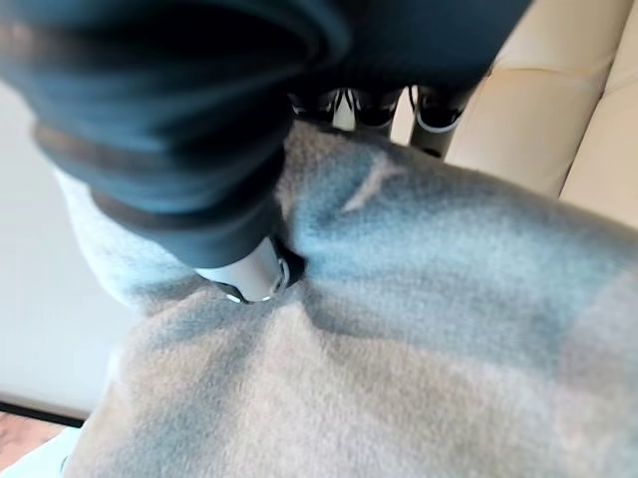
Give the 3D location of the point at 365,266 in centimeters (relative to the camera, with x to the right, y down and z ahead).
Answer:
(1.8, 0.4, 9.5)

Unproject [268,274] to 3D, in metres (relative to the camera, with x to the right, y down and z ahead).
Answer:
(-0.011, 0.006, 0.093)

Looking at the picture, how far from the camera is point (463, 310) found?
8.9 cm

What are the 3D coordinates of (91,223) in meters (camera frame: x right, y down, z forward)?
(-0.064, -0.009, 0.094)

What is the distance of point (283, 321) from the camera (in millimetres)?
101

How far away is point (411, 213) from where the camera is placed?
0.090m

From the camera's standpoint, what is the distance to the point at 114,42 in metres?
0.041

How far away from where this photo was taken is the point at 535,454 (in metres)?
0.075

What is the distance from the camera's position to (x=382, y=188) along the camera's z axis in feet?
0.300

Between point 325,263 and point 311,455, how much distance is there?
53mm

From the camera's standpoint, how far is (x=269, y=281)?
95 mm

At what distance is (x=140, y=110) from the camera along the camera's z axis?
0.156 ft

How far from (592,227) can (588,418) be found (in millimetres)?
50

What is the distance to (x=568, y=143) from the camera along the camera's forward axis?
1.455ft

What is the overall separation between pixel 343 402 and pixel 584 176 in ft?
1.776

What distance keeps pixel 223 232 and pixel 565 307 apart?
0.303 ft

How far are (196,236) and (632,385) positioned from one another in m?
0.114

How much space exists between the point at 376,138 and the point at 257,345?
73 millimetres
